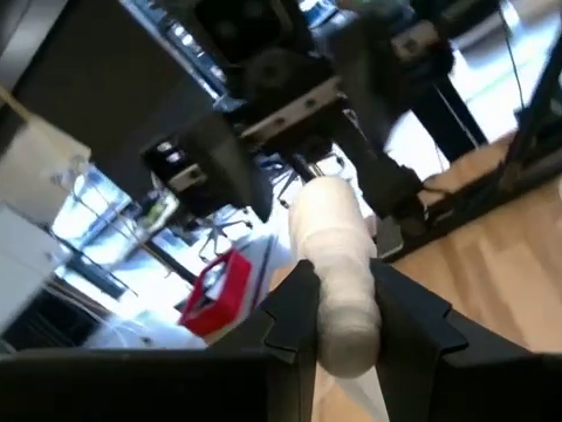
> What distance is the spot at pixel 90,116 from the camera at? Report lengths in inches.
140.4 in
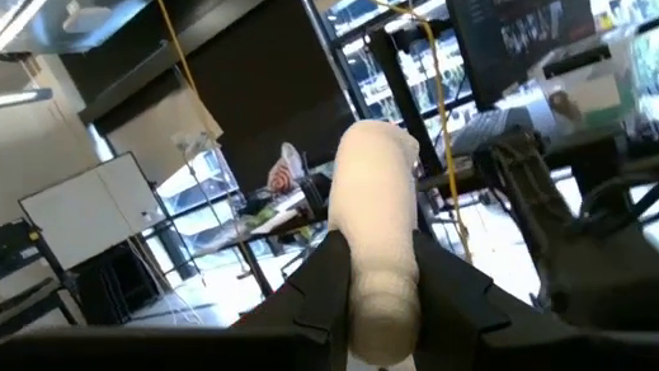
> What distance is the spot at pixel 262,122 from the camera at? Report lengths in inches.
143.0 in
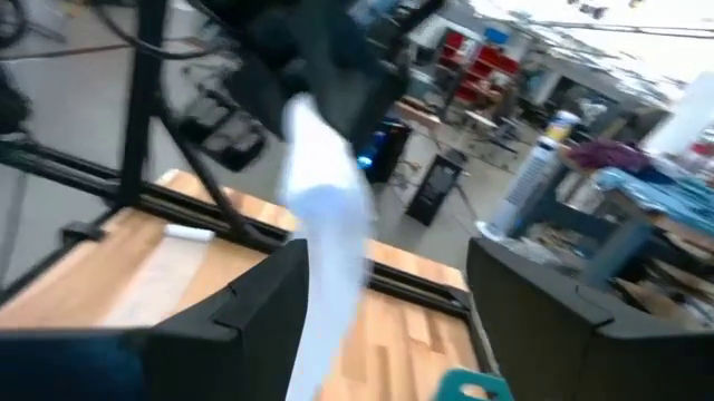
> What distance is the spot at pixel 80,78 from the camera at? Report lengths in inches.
100.4 in
